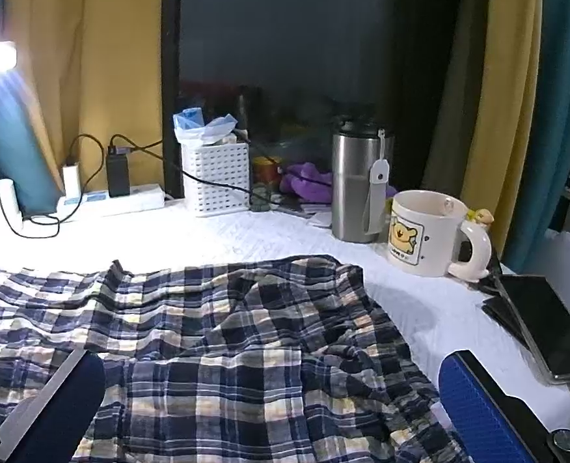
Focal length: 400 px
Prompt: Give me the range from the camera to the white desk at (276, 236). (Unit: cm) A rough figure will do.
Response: 58

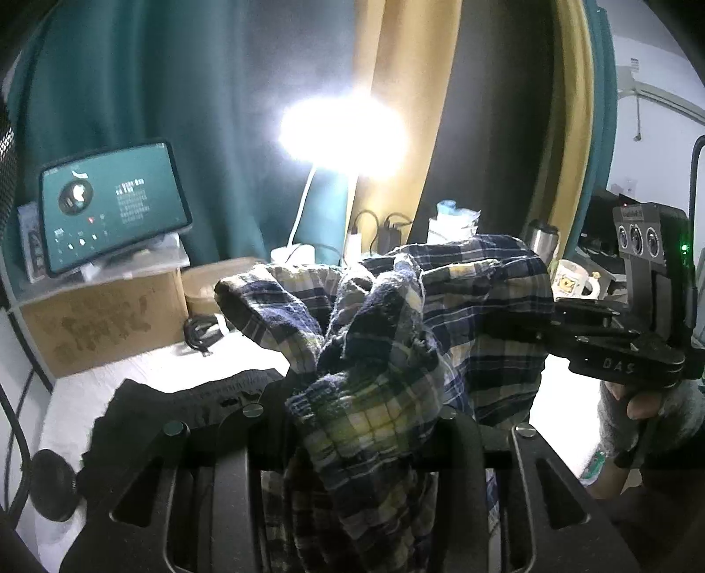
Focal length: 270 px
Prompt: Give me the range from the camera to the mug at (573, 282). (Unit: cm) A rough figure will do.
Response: 50

